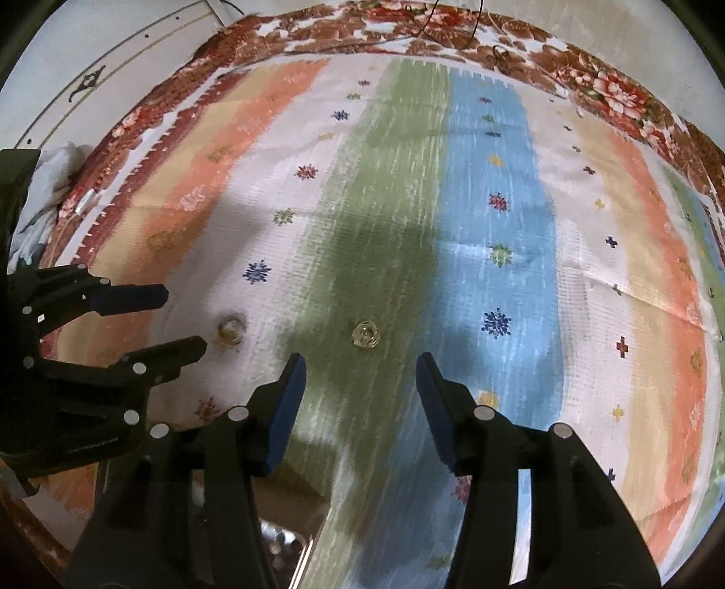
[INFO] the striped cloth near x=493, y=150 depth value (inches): 10.4
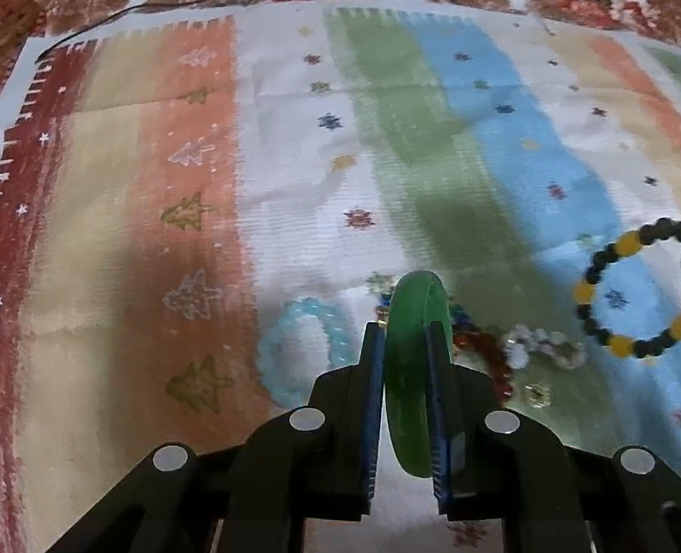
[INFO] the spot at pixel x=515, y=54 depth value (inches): 19.9
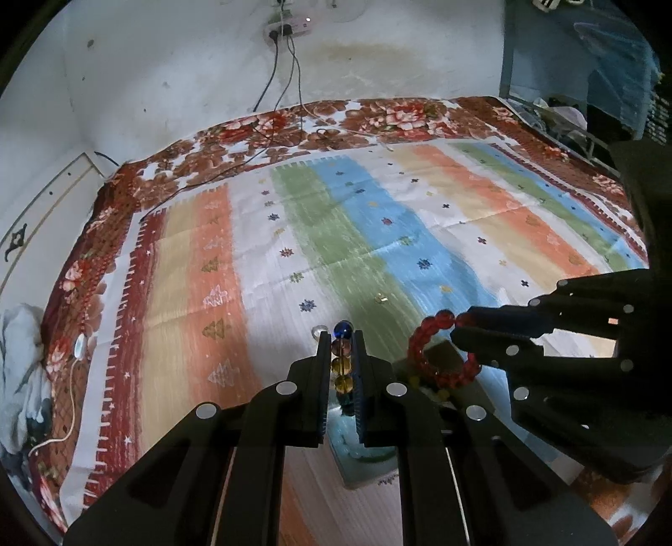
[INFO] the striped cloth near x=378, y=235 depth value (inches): 17.4
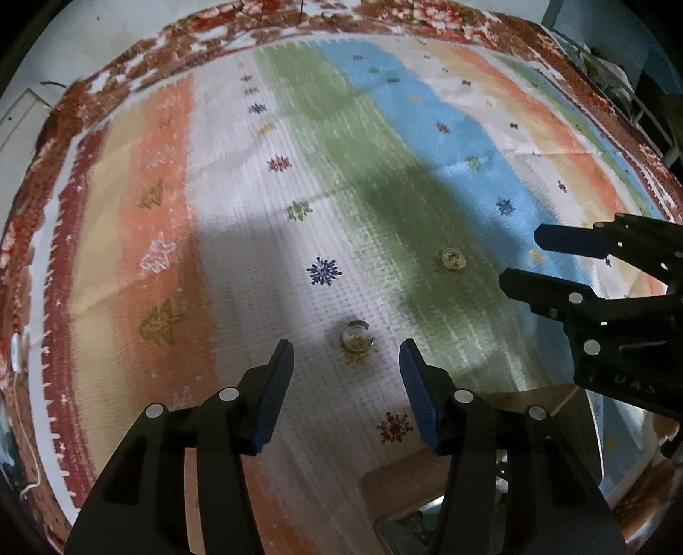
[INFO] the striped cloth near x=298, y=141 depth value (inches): 9.2
